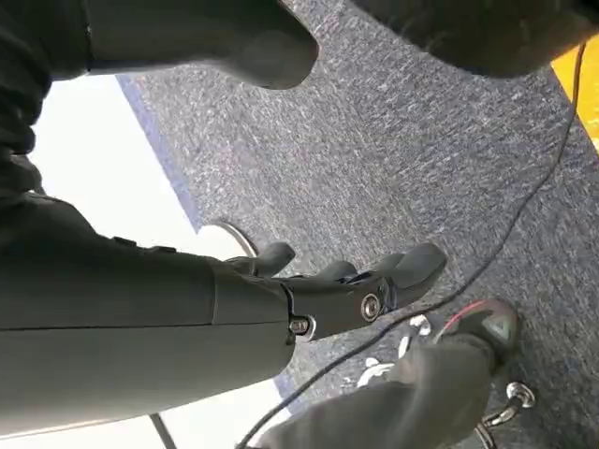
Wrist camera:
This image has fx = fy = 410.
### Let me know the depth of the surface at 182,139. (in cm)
Roughly 127.0 cm.

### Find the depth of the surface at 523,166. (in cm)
It's 55.9 cm away.

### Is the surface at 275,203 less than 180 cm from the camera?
Yes

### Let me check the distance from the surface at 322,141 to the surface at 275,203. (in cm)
Straight line: 25.0 cm.

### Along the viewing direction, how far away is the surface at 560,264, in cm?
It's 56.5 cm away.

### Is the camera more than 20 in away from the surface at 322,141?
Yes

